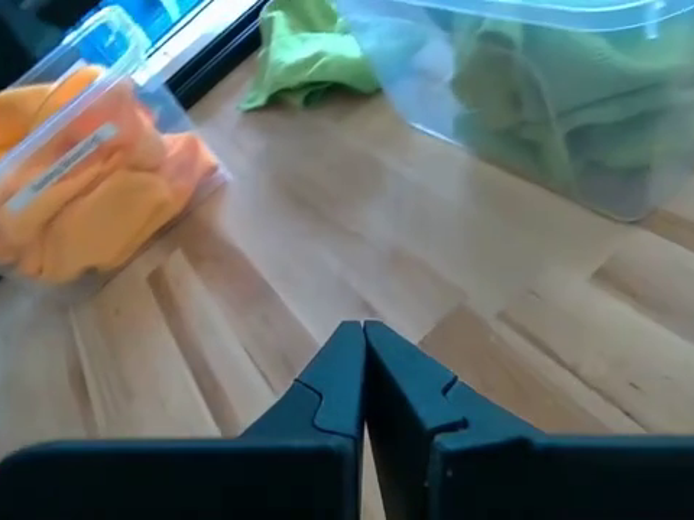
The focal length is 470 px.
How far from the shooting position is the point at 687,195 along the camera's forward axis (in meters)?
0.27

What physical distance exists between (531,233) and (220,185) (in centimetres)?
30.5

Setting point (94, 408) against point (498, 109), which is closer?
point (498, 109)

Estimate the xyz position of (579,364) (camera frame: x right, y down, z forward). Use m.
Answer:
(0.117, 0.053, 0.242)

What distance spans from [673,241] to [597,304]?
0.05 meters

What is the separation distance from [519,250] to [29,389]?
0.44m

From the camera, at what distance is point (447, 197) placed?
0.34 m

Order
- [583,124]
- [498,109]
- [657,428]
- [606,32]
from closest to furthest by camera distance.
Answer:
[606,32]
[657,428]
[583,124]
[498,109]

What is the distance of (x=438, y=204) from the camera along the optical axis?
0.34 meters

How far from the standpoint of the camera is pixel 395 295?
1.021 feet

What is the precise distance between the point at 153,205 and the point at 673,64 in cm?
39.7

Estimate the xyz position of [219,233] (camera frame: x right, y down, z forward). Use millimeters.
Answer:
(-119, -25, 430)

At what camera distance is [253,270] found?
15.01 inches

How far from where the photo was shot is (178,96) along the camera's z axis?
1.945 feet

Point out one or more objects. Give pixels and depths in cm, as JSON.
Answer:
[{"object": "baskets", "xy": [574, 87], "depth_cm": 22.3}]

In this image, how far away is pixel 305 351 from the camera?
31.6 cm

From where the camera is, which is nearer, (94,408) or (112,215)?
(94,408)

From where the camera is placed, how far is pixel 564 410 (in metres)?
0.23
